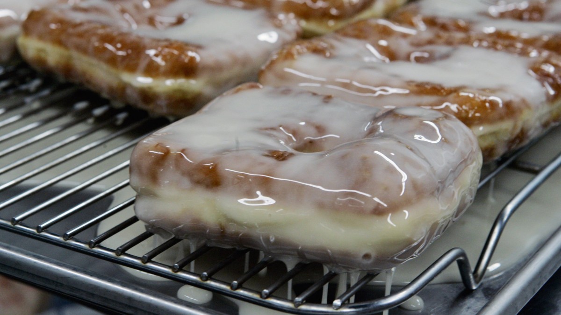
<question>Could you check which is nearer to the camera, the glazed doughnut @ (306, 176) or pixel (478, 108)? Format: JSON</question>
<answer>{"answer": "glazed doughnut @ (306, 176)"}</answer>
<question>Where along the depth axis is pixel (558, 257), counting from the camera, in meters? Roughly is fine. Format: JSON</question>
<answer>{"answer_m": 0.33}</answer>
<question>Between the glazed doughnut @ (306, 176) and pixel (334, 189), what's the distance, in meters? Roughly is fine. Format: JSON</question>
<answer>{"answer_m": 0.01}</answer>
